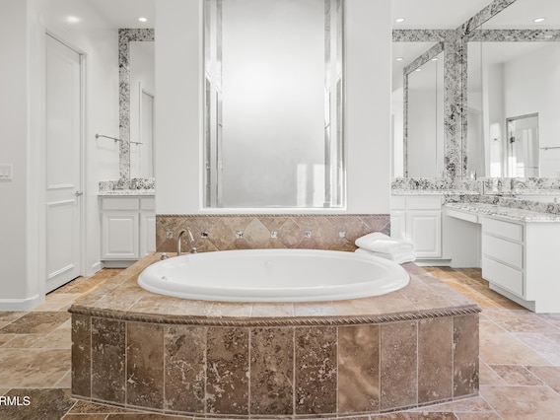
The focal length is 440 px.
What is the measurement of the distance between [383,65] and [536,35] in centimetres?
163

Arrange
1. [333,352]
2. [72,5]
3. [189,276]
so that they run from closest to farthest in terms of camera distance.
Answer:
1. [333,352]
2. [189,276]
3. [72,5]

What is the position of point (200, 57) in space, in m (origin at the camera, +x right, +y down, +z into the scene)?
(-0.54, -1.03, 2.95)

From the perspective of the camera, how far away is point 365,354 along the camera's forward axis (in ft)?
5.69

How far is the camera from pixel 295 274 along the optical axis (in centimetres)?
273

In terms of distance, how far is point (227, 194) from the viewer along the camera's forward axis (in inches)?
120

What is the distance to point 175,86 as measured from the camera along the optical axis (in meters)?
2.92

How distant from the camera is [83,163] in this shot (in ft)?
13.9

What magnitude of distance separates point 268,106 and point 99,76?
2344 mm

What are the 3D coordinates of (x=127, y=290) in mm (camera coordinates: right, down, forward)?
(-724, 382, 2076)

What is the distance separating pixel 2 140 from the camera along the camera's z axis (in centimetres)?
313

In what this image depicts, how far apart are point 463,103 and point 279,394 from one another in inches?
168

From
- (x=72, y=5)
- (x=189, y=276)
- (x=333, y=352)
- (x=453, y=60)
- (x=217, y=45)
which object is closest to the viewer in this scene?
(x=333, y=352)

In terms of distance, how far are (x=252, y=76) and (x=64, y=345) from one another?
2.08 meters

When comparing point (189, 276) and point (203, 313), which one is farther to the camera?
point (189, 276)

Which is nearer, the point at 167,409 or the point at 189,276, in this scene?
the point at 167,409

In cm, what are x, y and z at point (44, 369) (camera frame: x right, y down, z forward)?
(-117, 79, 217)

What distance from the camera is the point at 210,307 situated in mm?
1817

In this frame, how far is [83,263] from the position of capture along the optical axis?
4252 millimetres

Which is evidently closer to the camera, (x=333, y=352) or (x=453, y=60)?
(x=333, y=352)

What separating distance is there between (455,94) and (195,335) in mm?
4453

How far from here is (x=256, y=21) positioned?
3067 millimetres

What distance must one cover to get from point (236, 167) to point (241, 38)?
899 mm
